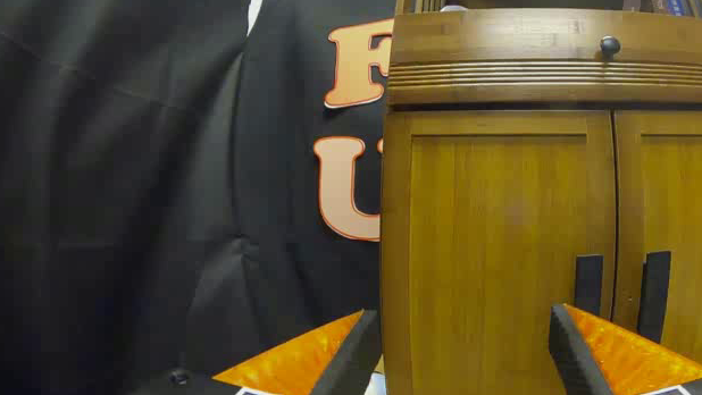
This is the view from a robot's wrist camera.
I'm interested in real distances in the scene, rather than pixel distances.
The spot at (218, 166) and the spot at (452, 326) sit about 86.6 centimeters from each other.
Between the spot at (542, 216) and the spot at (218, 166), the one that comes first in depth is the spot at (542, 216).
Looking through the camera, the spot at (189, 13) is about 86.5 centimeters away.
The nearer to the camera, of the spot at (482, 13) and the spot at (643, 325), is the spot at (643, 325).
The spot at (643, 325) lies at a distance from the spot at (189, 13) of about 124.1 centimeters.
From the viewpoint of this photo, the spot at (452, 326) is 40.0 centimeters away.
